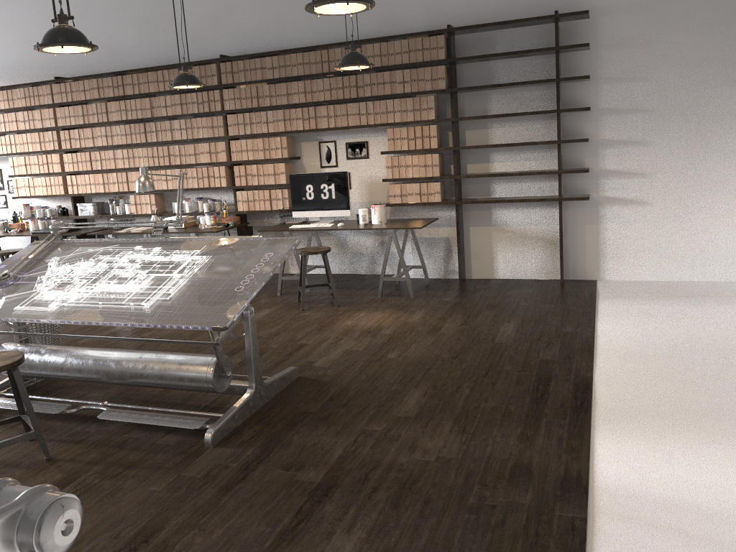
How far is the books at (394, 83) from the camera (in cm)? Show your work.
Opposite edges: (393, 70), (394, 94)
Real size: about 23.1 cm
Size in the image = sqrt((394 - 393)^2 + (94 - 70)^2) = 24 px
Focal length: about 640 px
Depth = focal length * real size / size in the image = 640 * 23.1 / 24 = 616.0 cm
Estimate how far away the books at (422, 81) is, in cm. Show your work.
Opposite edges: (421, 67), (422, 91)
Real size: about 23.0 cm
Size in the image = sqrt((422 - 421)^2 + (91 - 67)^2) = 24 px
Depth = focal length * real size / size in the image = 640 * 23.0 / 24 = 613.3 cm
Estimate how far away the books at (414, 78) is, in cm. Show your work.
Opposite edges: (413, 68), (414, 92)
Real size: about 23.1 cm
Size in the image = sqrt((414 - 413)^2 + (92 - 68)^2) = 24 px
Depth = focal length * real size / size in the image = 640 * 23.1 / 24 = 616.0 cm
